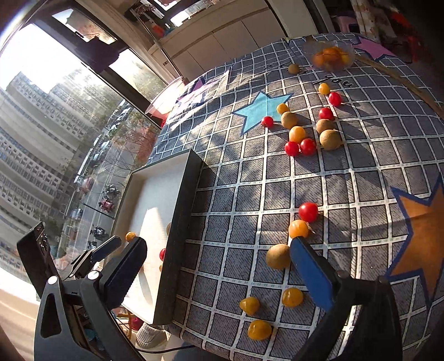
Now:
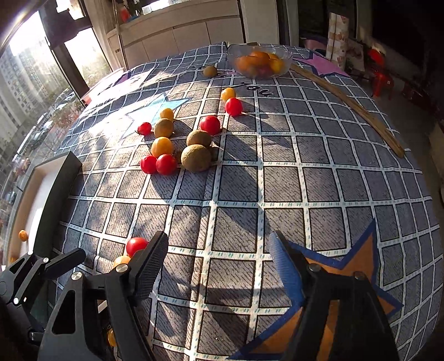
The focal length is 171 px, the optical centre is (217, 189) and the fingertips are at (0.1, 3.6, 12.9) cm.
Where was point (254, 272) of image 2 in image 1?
[386, 212]
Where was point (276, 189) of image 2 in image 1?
[384, 156]
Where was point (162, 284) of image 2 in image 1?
[330, 235]
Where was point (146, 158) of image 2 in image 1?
[288, 143]
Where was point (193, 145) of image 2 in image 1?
[327, 130]
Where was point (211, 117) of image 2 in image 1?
[326, 109]
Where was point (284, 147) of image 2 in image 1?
[378, 127]
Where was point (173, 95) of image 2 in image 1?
[273, 92]
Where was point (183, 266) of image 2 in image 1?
[344, 216]
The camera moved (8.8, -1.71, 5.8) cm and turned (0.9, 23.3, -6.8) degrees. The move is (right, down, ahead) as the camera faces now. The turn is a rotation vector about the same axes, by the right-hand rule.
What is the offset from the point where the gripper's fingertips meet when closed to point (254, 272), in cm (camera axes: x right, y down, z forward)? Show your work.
Same point in image 1: (386, 212)
Lens distortion: too large to triangulate
Depth ≈ 11.3 cm
Right of the camera ≈ 2.7 cm
Down from the camera ≈ 6.1 cm
From the fingertips = (right, down, depth) − fingertips = (2.7, 6.1, 11.3) − (0.1, 3.6, 12.9) = (2.6, 2.5, -1.6) cm
If I closed now, would that point be between the fingertips? no
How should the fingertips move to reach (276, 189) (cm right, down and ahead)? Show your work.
Same point in image 1: (384, 156)
Lens distortion: too large to triangulate
Depth ≈ 14.4 cm
Right of the camera ≈ 5.2 cm
Down from the camera ≈ 0.0 cm
From the fingertips = (right, down, depth) − fingertips = (5.2, 0.0, 14.4) − (0.1, 3.6, 12.9) = (5.1, -3.6, 1.5) cm
If I closed now, would that point be between the fingertips? no
